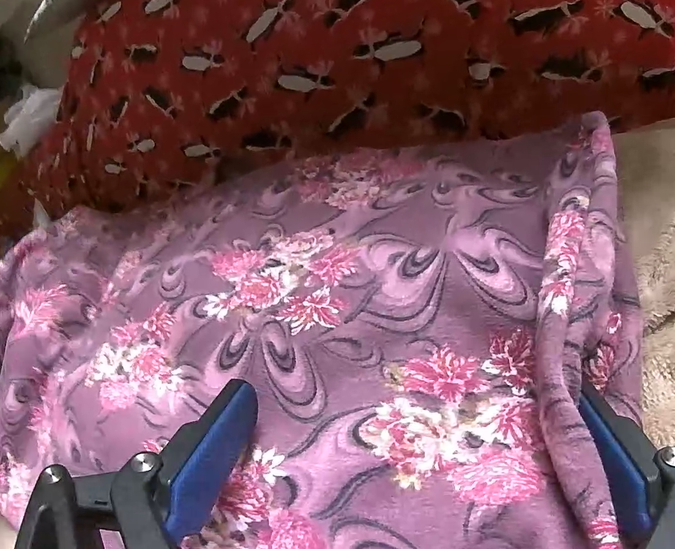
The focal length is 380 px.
### Given the red patterned pillow seen at (396, 7) and the purple floral garment seen at (334, 344), return the one closer to the camera.
Comparing the red patterned pillow seen at (396, 7) with the purple floral garment seen at (334, 344), the nearer to the camera is the purple floral garment.

### Given the spot at (653, 401) and the spot at (211, 293), return the one closer to the camera.
Comparing the spot at (653, 401) with the spot at (211, 293), the nearer to the camera is the spot at (653, 401).

### Given the spot at (552, 26) and the spot at (435, 70), return the one closer to the camera.
Comparing the spot at (552, 26) with the spot at (435, 70), the nearer to the camera is the spot at (552, 26).

### Given the spot at (250, 546) and the spot at (422, 131), return the one closer to the camera.
Comparing the spot at (250, 546) with the spot at (422, 131), the nearer to the camera is the spot at (250, 546).

### What's the range from the camera to the spot at (666, 57) (centimetres)?
The distance between the lens and the spot at (666, 57) is 16.9cm.

### Measure the straight-line distance from the red patterned pillow seen at (396, 7) to the purple floral garment seen at (334, 344). Use centimetres.
The real-world distance between the red patterned pillow seen at (396, 7) and the purple floral garment seen at (334, 344) is approximately 25.1cm.

